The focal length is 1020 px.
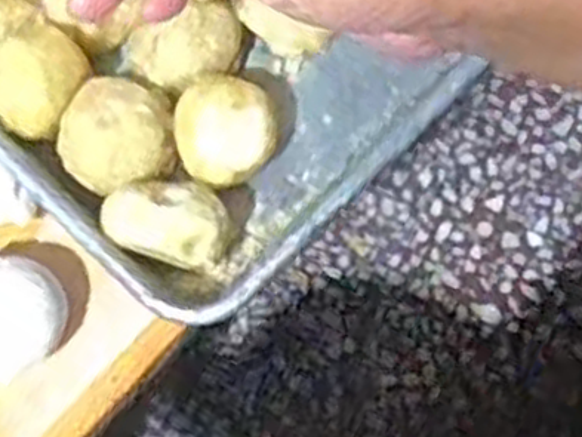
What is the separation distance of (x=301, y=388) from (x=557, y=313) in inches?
7.45

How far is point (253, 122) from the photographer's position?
1.489 ft

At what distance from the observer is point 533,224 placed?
2.474 ft

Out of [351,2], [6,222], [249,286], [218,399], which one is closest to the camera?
[351,2]

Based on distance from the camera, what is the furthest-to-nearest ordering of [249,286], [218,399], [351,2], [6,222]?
[218,399] → [6,222] → [249,286] → [351,2]

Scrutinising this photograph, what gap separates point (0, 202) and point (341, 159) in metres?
0.162

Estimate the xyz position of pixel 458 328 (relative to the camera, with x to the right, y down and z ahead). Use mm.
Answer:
(118, 78, 733)

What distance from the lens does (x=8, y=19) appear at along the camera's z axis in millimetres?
465

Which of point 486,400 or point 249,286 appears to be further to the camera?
point 486,400

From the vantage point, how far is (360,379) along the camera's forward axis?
0.722 metres

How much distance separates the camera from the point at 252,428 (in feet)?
2.339

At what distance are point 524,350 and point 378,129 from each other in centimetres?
29.6

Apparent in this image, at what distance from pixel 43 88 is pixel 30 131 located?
21mm

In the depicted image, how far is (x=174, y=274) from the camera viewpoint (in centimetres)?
46.1

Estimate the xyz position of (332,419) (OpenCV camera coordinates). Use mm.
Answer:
(29, 140, 717)

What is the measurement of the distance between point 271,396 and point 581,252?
0.246 metres

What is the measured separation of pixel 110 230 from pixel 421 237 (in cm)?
36.1

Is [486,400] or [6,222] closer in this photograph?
[6,222]

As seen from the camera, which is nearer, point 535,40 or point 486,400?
point 535,40

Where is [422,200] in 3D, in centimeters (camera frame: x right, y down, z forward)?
(9.7, -1.3, 75.9)

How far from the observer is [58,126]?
1.504 ft

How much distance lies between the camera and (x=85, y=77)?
18.50 inches

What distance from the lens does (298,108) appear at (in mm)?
496
